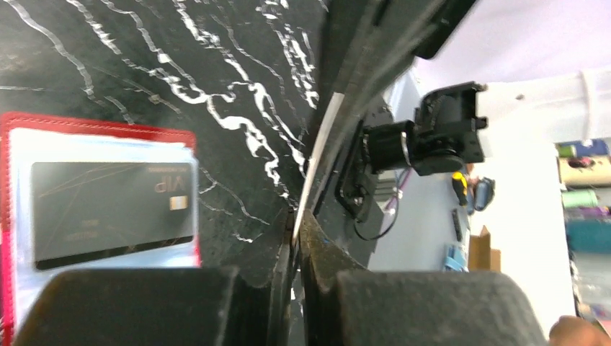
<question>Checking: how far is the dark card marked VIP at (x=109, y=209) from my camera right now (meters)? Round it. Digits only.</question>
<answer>0.17</answer>
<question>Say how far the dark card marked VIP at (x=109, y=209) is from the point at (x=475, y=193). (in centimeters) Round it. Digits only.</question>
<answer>83</answer>
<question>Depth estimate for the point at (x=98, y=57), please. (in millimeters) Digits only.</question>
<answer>189</answer>
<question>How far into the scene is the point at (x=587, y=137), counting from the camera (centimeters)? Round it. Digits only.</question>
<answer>28</answer>
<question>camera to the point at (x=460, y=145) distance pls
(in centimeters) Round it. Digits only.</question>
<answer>33</answer>
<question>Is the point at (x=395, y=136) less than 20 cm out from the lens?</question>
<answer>No.</answer>
